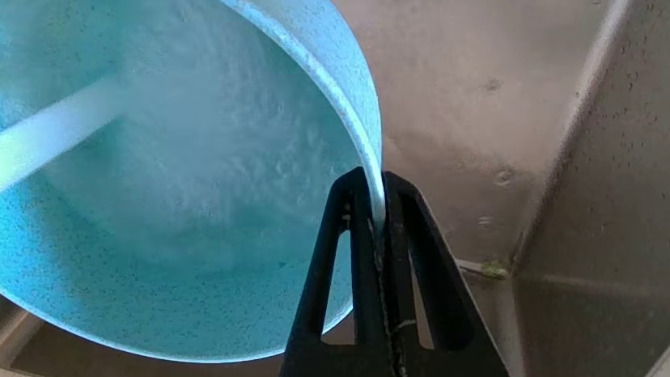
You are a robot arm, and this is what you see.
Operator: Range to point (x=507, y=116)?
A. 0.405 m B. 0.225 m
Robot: A
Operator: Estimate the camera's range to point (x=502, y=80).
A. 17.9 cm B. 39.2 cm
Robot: B
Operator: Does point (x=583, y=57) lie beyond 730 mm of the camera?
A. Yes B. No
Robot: B
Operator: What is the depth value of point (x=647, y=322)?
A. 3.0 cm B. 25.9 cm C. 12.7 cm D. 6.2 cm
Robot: B
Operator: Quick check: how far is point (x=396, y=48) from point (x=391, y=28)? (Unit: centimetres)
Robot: 1.5 cm
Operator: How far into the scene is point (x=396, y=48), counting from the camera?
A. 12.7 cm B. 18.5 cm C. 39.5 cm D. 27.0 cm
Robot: C
